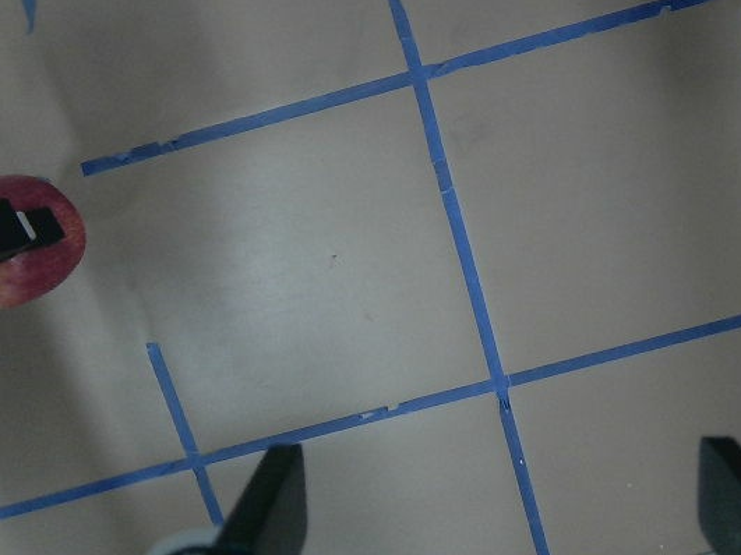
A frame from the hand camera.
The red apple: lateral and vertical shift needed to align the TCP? I'd say 26.8 cm to the left and 0.1 cm up.
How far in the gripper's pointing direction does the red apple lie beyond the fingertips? Estimated 24.0 cm.
